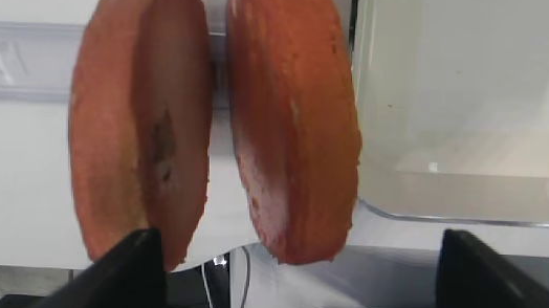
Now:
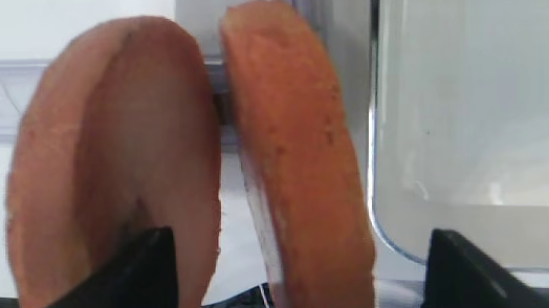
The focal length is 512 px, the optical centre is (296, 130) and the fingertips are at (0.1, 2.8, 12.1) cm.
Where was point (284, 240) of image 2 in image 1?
[296, 124]
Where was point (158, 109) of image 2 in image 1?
[180, 49]
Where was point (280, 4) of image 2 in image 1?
out of view
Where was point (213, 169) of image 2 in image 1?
[206, 123]
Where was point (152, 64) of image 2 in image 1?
[178, 12]
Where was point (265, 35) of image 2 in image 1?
out of view
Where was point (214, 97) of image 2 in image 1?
[211, 64]
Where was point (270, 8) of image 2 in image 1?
out of view
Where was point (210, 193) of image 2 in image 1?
[203, 143]
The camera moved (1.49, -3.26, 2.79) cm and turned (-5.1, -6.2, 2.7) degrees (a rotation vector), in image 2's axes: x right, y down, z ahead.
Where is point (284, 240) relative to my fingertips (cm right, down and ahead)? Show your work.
Same point in image 1: (296, 124)
Lens distortion: small
Without the rotation = (296, 124) rotated by (5.1, 6.2, -2.7) degrees = (350, 77)
Shift in y = 77 - 240 = -163 px
Pixels from centre = 77 - 130 = -53 px
Depth = (focal length · move down - pixels from centre · move ahead) / shift = (512 · (-3.26) - (-53) · 2.79) / (-163) = (-1669.12 - (-147.87)) / (-163) = -1521.25 / (-163) = 9.3 cm
Right of the camera = (x - centre x) · depth / focal length = (284 - 296) · 9.3 / 512 = -0.2 cm
Down from the camera = (y - centre y) · depth / focal length = (240 - 130) · 9.3 / 512 = 2.0 cm
From the fingertips = (right, down, depth) - fingertips = (-0.2, 2.0, 9.3) - (0.1, 2.8, 12.1) = (-0.3, -0.8, -2.8) cm
Between the fingers? maybe
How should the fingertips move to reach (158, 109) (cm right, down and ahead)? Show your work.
Same point in image 1: (180, 49)
Lens distortion: small
Without the rotation = (180, 49) rotated by (5.1, 6.2, -2.7) degrees = (231, 8)
Shift in y = 8 - 109 = -101 px
Pixels from centre = 8 - 130 = -122 px
Depth = (focal length · move down - pixels from centre · move ahead) / shift = (512 · (-3.26) - (-122) · 2.79) / (-101) = (-1669.12 - (-340.38)) / (-101) = -1328.74 / (-101) = 13.2 cm
Right of the camera = (x - centre x) · depth / focal length = (158 - 296) · 13.2 / 512 = -3.6 cm
Down from the camera = (y - centre y) · depth / focal length = (109 - 130) · 13.2 / 512 = -0.5 cm
From the fingertips = (right, down, depth) - fingertips = (-3.6, -0.5, 13.2) - (0.1, 2.8, 12.1) = (-3.7, -3.3, 1.1) cm
Between the fingers? no
